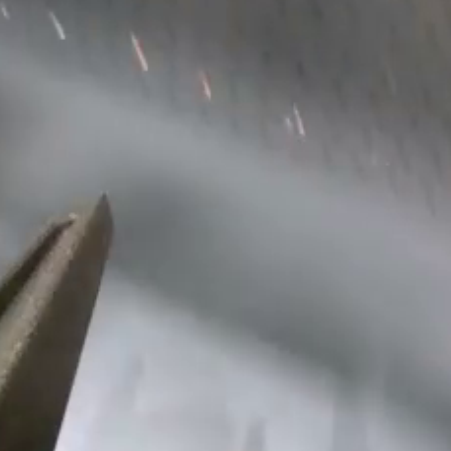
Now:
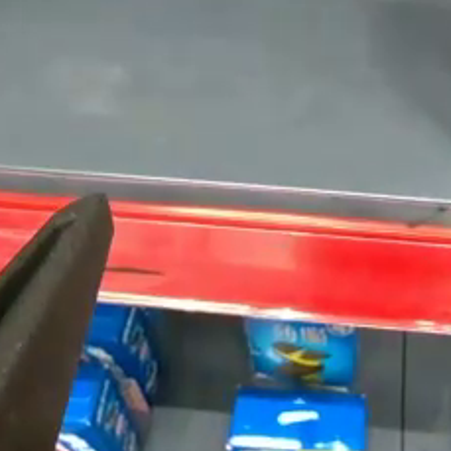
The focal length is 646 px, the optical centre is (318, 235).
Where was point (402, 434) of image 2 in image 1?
out of view
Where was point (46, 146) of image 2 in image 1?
out of view
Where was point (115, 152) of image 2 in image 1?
out of view
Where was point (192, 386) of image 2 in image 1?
out of view
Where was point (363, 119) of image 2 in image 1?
out of view
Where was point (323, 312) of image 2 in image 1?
out of view
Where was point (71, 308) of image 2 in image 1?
on the gripper
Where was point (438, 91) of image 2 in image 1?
out of view
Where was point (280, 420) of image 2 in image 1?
out of view
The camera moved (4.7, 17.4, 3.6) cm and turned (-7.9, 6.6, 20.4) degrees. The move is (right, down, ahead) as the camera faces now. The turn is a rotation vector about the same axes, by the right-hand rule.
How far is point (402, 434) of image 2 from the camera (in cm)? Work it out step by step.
In image 1: out of view, so can't triangulate
Depth: about 57.9 cm
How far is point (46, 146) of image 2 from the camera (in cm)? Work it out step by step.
In image 1: out of view, so can't triangulate
Depth: about 23.6 cm
